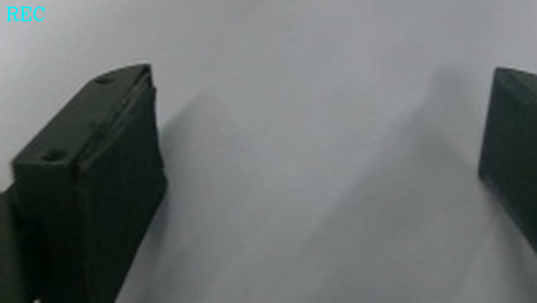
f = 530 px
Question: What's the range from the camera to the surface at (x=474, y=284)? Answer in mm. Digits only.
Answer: 100

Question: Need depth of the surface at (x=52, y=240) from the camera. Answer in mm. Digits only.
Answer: 68

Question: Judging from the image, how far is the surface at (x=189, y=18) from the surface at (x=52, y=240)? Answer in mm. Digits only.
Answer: 69

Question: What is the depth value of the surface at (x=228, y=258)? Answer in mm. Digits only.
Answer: 103

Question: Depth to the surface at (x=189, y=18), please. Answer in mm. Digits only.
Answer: 122

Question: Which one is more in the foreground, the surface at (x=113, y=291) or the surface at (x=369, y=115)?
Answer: surface at (x=113, y=291)

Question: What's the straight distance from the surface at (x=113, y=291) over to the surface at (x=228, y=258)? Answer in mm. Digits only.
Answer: 30

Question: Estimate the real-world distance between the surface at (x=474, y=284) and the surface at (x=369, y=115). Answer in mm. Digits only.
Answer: 39

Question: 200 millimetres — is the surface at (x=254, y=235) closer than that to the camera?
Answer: Yes

